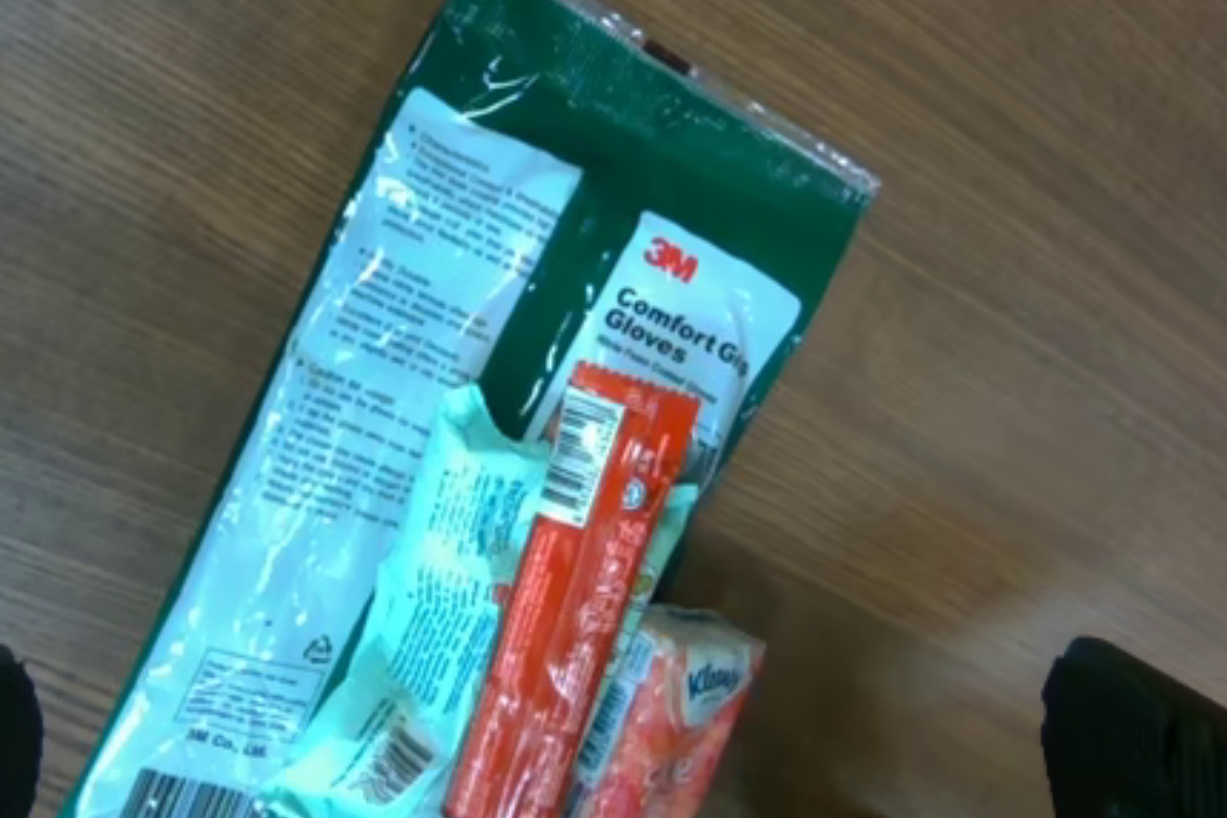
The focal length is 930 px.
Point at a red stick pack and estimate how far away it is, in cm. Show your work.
Location: (627, 416)
Edges: (514, 593), (617, 628)
Size in pixels = sqrt((617 - 514)^2 + (628 - 593)^2) = 109 px
Physical size ≈ 2.7 cm
Distance = focal length * physical size / size in pixels = 930 * 2.7 / 109 = 23.0 cm
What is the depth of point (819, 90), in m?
0.286
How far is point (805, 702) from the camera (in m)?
0.314
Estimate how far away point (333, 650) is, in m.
0.253
